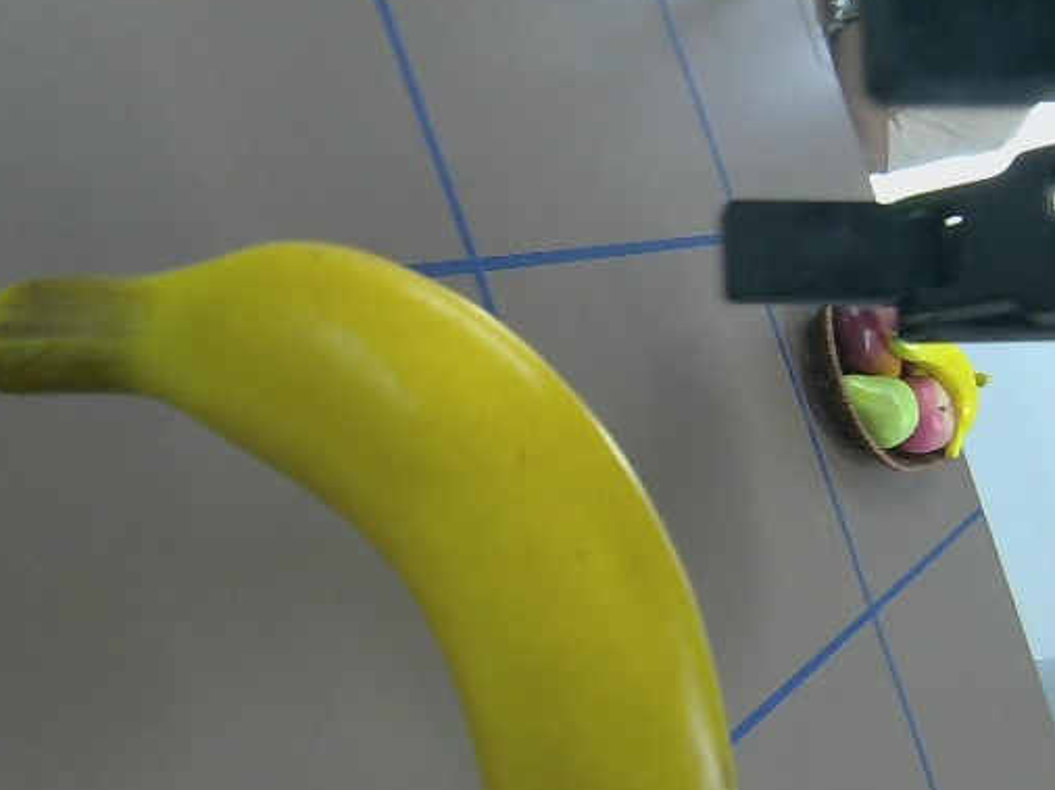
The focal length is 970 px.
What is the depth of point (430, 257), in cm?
63.2
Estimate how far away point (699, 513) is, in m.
0.79
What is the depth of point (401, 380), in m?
0.13
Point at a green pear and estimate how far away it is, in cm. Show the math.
Position in the image: (882, 399)
Opposite edges: (870, 375), (904, 438)
Apparent span = √((904 − 870)² + (438 − 375)²) = 72 px
True span ≈ 7.2 cm
Distance from the camera = focal length × true span / apparent span = 970 × 7.2 / 72 = 97.0 cm
